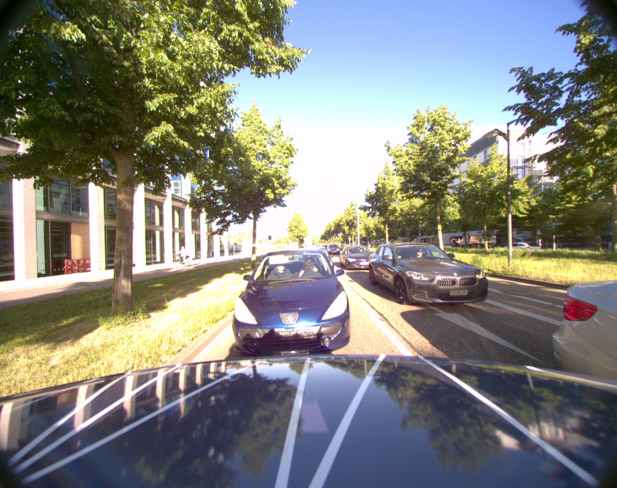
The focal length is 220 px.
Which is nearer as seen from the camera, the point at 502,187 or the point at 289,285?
the point at 289,285

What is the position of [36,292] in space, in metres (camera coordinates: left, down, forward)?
(10.97, 1.83, 8.69)

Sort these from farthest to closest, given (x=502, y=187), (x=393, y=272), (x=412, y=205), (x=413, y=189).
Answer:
1. (x=412, y=205)
2. (x=502, y=187)
3. (x=413, y=189)
4. (x=393, y=272)

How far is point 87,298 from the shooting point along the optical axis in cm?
783

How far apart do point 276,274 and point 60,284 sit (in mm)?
12689

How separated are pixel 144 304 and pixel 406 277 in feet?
24.1

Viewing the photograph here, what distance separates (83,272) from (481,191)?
3611 cm

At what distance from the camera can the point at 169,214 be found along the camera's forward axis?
22.2 meters

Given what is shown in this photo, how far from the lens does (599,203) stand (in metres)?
22.1

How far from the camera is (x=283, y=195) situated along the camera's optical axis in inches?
519

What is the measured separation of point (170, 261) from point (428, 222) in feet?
126

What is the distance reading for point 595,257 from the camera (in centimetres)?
1418

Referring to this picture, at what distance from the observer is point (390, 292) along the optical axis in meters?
6.11

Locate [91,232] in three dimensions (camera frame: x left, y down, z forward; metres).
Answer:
(14.78, -0.95, 14.66)

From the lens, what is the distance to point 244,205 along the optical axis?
48.6 ft

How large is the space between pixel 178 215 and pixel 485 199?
37387 mm

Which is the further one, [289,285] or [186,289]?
[186,289]

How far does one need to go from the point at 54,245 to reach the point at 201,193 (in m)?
10.7

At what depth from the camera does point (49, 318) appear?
5.30 metres

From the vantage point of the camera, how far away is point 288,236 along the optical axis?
5295 centimetres

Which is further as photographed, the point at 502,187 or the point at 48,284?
the point at 502,187

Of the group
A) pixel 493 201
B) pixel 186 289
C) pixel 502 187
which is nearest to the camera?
pixel 186 289

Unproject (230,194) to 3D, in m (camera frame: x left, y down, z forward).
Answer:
(4.29, -2.81, 11.66)
